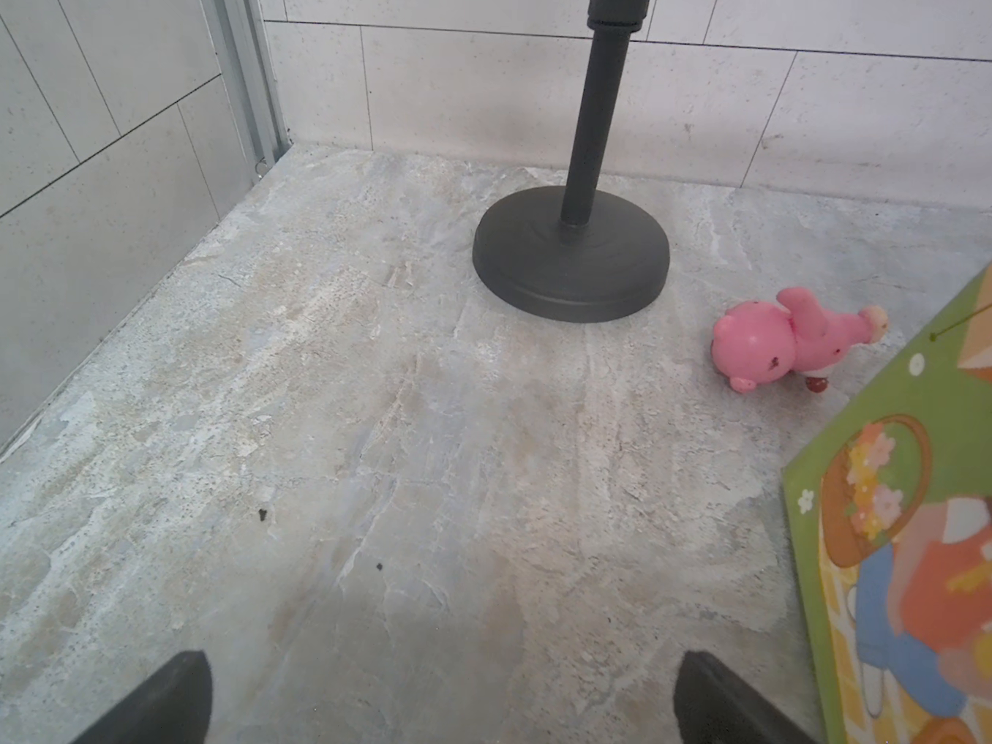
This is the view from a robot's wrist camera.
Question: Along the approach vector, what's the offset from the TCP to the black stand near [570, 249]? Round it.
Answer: 21 centimetres

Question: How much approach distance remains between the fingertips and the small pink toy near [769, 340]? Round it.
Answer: 13 centimetres

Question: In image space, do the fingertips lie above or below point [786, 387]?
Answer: below

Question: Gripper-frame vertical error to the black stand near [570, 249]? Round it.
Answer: up 3 centimetres

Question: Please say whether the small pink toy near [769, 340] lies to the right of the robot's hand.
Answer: yes

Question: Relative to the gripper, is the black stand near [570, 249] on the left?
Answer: no

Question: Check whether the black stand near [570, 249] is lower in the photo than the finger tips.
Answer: no

